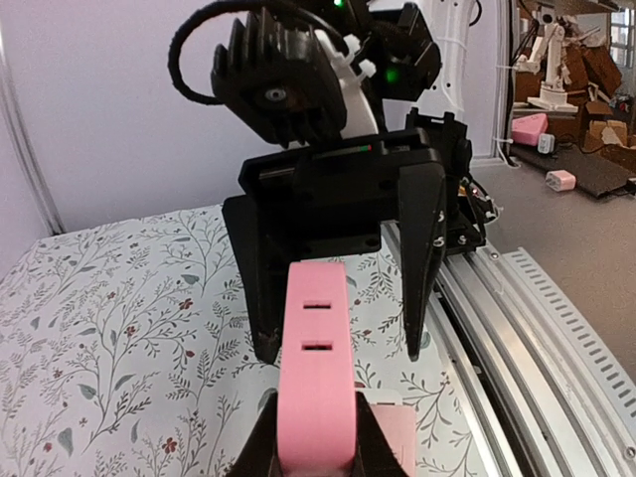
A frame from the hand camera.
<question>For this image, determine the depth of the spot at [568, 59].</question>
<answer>2836 millimetres</answer>
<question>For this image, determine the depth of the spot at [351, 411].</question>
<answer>63 millimetres</answer>
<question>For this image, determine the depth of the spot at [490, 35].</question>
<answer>531 millimetres</answer>
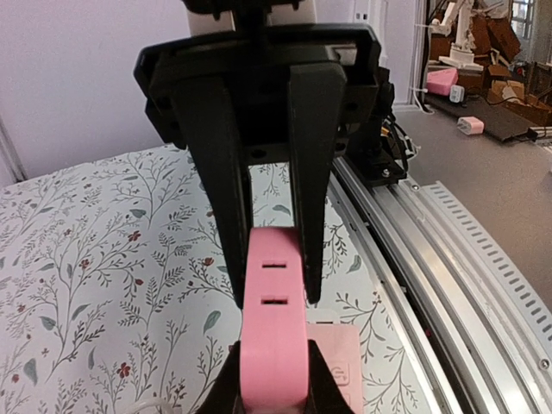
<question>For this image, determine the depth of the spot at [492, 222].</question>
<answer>308 millimetres</answer>
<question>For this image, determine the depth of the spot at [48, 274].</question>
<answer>296 millimetres</answer>
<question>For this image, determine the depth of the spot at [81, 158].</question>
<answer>598 millimetres</answer>
